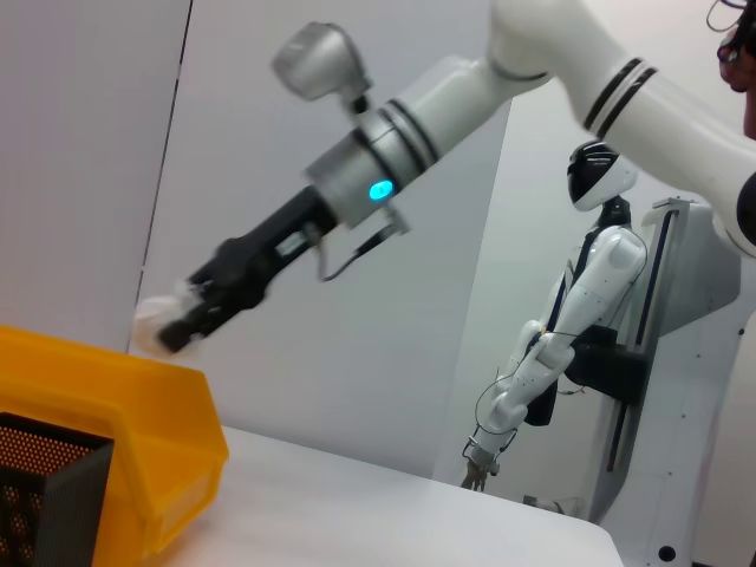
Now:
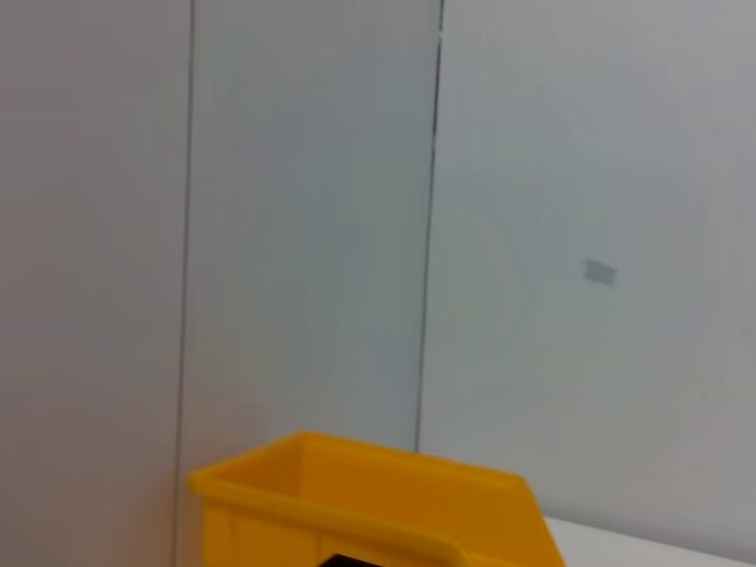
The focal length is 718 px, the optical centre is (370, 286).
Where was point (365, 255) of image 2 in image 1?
[89, 169]
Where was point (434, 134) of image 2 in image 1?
[177, 68]
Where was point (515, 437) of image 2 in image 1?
[220, 361]
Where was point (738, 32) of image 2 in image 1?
[443, 34]
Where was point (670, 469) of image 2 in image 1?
[345, 393]
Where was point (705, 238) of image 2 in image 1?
[396, 203]
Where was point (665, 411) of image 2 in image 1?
[347, 344]
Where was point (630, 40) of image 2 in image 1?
[359, 21]
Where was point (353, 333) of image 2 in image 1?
[68, 244]
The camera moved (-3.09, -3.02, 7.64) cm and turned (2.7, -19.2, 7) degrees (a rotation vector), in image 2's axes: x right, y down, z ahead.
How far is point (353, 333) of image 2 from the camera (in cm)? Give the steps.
Match in image 1: (68, 244)
Lens distortion: small
Corrected for the turn = (68, 244) rotated by (-2.7, 19.2, -7) degrees = (324, 300)
Disparity in y = 300 − 333 = -33 px
Pixels from centre = 300 − 286 = 14 px
Depth = (focal length × move down − pixels from centre × move ahead) / disparity = (718 × (-3.02) − 14 × 7.64) / (-33) = (-2168.36 − 106.96) / (-33) = -2275.32 / (-33) = 68.9 cm
